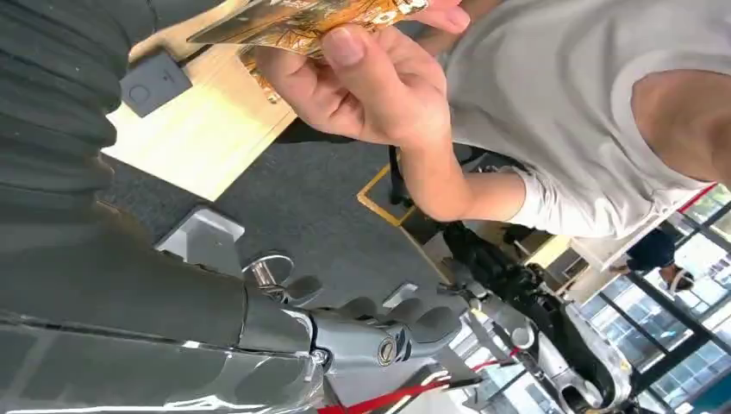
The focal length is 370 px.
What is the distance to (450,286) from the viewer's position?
1739mm

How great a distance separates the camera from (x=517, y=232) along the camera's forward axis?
2.41 metres

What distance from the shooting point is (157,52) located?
0.39m

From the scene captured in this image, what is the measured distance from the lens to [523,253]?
231.3 cm

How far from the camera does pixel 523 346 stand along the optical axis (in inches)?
57.36

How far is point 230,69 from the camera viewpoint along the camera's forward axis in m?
0.45
